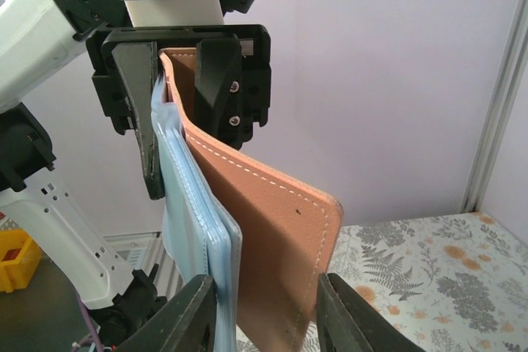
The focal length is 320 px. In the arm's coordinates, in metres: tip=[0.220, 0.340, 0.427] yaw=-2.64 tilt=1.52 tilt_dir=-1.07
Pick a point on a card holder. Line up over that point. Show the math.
Card holder: pixel (287, 214)
Spot straight below the gripper: (270, 299)
Gap right in the image ~ 0.006 m
Gap up in the image ~ 0.003 m
Image right, in the arm's axes = (cos(yaw), sin(yaw)) = (cos(-2.64), sin(-2.64)) = (-0.877, -0.481)
Image up, in the arm's axes = (-sin(yaw), cos(yaw)) = (0.481, -0.877)
Move = gap right * image right + gap up * image up = 0.006 * (-0.877, -0.481) + 0.003 * (0.481, -0.877) = (-0.004, -0.006) m
New position = tip + move = (0.220, 0.340) + (-0.004, -0.006) = (0.216, 0.334) m
Length of the move = sqrt((-0.004)**2 + (-0.006)**2) = 0.007 m
Lined up to begin with (within 0.02 m)? 0.007 < 0.02, so yes
